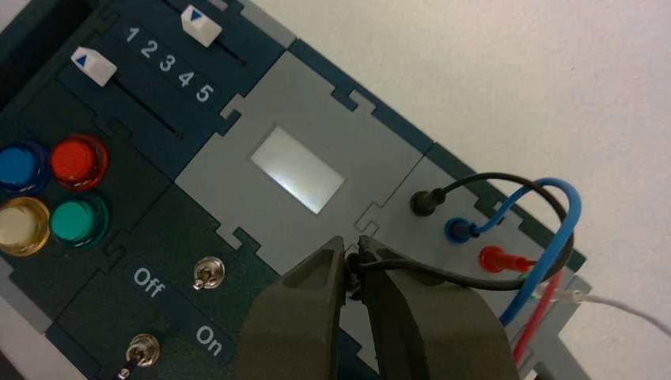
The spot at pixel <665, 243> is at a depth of 9.9 inches.
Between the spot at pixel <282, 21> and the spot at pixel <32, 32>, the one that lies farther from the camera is the spot at pixel <282, 21>.
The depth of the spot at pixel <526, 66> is 10.7 inches.
